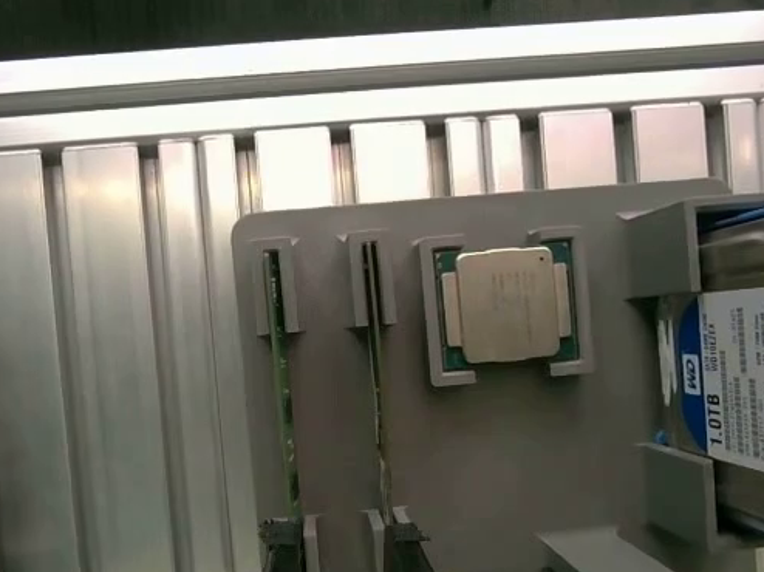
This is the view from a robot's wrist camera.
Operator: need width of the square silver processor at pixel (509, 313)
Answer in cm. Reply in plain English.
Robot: For the square silver processor at pixel (509, 313), the width is 3.7 centimetres.
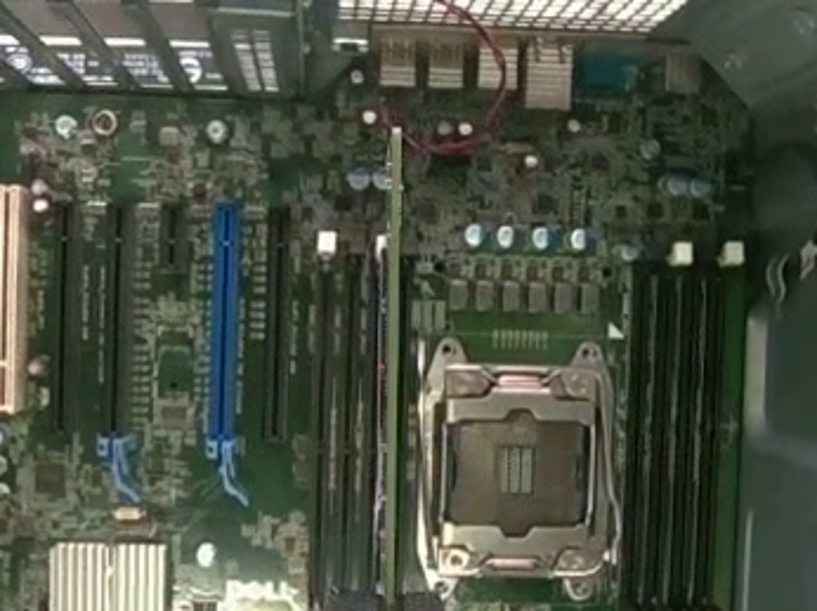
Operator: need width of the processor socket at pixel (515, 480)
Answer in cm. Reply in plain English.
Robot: For the processor socket at pixel (515, 480), the width is 7.4 centimetres.
